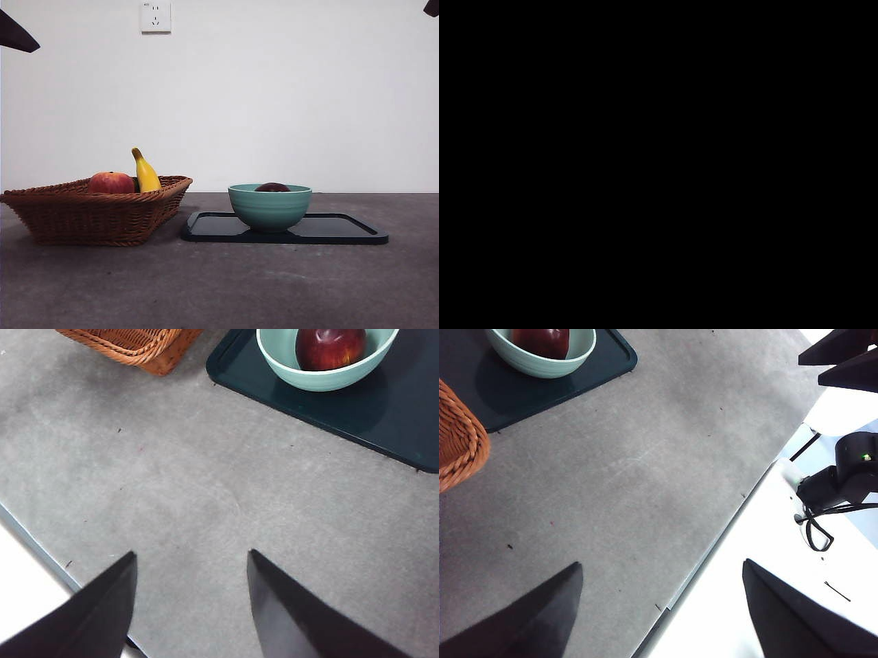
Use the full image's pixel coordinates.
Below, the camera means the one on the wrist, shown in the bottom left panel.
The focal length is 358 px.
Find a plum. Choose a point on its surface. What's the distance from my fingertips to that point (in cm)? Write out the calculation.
Where the fingertips would meet: pixel (193, 562), depth ≈ 12.3 cm
Plum: pixel (331, 336), depth ≈ 30.4 cm
Ahead = object depth - fingertip depth = 30.4 - 12.3 = 18.1 cm
Right of the fingertips ≈ 11.7 cm
Down from the fingertips ≈ -14.7 cm
Distance = √(ahead² + right² + down²) = √(18.1² + 11.7² + (-14.7)²) = 26.1 cm
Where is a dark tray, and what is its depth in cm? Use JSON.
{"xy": [374, 413], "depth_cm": 32.4}
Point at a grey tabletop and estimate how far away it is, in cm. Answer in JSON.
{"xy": [168, 484], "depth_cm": 36.5}
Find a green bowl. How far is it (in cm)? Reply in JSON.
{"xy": [278, 334], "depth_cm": 35.8}
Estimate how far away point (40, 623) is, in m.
0.08
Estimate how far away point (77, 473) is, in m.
0.41
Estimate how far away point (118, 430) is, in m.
0.42
